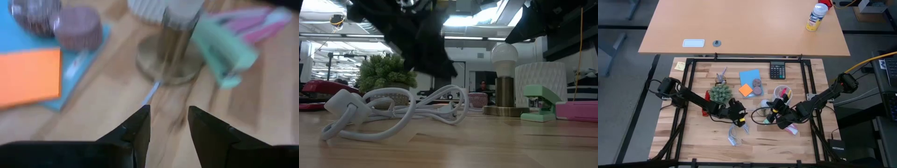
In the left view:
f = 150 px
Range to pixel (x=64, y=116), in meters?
I'd say 0.169 meters.
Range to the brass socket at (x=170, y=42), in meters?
I'd say 0.186 meters.
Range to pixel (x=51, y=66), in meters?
I'd say 0.187 meters.
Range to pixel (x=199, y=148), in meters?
I'd say 0.083 meters.
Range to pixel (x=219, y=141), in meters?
I'd say 0.062 meters.
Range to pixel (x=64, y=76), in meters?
I'd say 0.189 meters.
